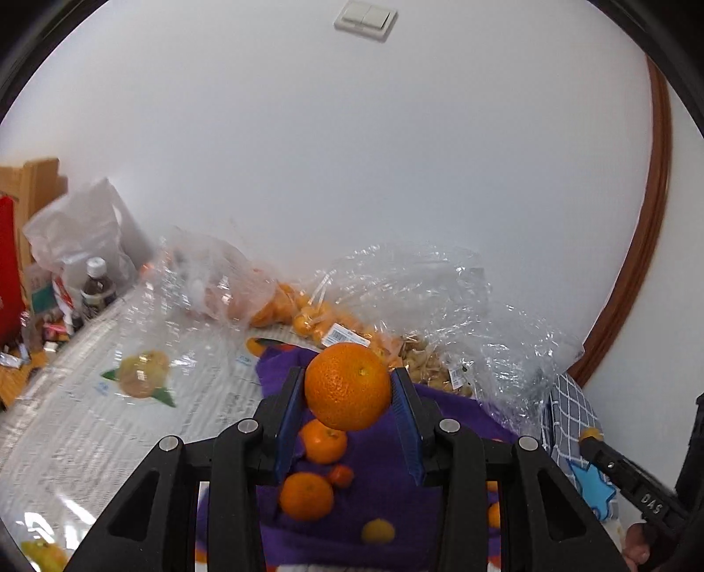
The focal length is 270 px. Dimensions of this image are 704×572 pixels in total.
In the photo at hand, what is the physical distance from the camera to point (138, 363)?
199mm

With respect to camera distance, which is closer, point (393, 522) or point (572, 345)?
point (393, 522)

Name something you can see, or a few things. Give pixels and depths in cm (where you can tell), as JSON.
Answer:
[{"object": "fruit-print tablecloth", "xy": [88, 396]}, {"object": "purple towel", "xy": [387, 497], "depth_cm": 20.1}, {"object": "small red fruit", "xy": [341, 476], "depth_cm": 19.2}, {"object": "small yellow fruit", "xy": [377, 530], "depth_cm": 15.1}, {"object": "bottle", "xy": [97, 286]}]

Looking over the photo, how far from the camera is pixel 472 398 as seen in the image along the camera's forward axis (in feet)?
1.097

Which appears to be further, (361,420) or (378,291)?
(378,291)

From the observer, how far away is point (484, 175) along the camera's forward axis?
14.75 inches

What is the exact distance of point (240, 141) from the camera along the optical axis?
353 mm

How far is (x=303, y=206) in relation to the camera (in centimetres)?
40.4

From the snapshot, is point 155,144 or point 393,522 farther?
point 155,144

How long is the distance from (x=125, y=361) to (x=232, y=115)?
1.285 ft

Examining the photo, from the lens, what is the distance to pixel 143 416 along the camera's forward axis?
0.574 feet

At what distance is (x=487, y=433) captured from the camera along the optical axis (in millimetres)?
310

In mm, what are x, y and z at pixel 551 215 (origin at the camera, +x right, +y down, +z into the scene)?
(399, -175, 395)

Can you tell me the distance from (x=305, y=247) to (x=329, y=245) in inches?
1.54

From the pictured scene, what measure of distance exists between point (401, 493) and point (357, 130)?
0.471 meters

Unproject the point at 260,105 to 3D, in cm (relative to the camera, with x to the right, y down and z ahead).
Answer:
(-13.9, -31.9, 32.8)

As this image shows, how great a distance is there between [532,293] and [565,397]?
22.6 centimetres

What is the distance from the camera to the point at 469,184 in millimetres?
383
